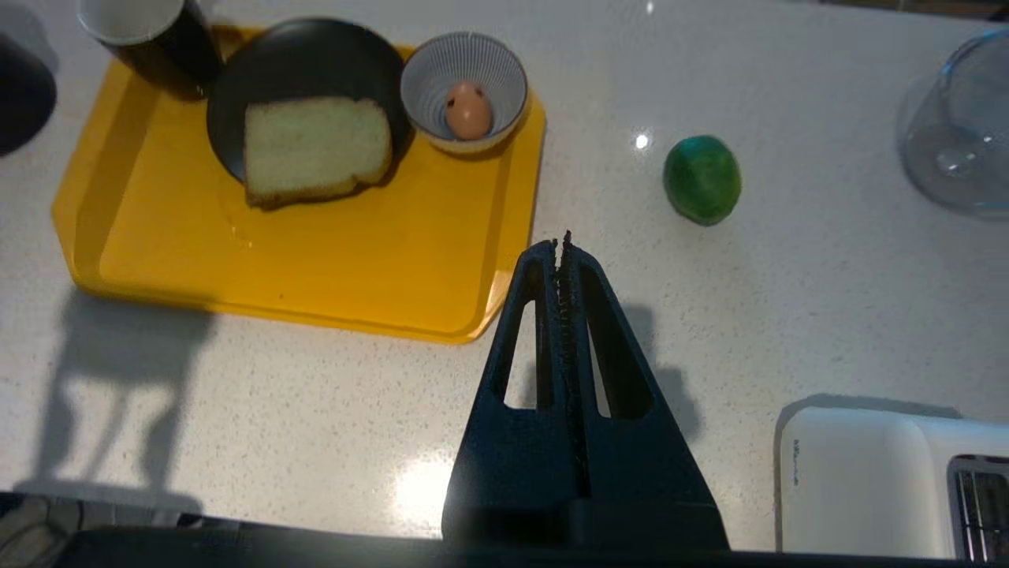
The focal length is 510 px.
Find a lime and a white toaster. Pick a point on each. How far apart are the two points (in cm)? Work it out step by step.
Lime: pixel (701, 179), depth: about 44.3 cm
White toaster: pixel (891, 482), depth: about 30.4 cm
Gap across the image: about 22.1 cm
Depth gap = 44.3 - 30.4 = 13.9 cm
Straight-line distance = sqrt(gap across the image^2 + depth gap^2) = sqrt(22.1^2 + 13.9^2) = 26.1 cm
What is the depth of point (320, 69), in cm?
49.4
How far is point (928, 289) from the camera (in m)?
0.483
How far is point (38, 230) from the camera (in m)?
0.474
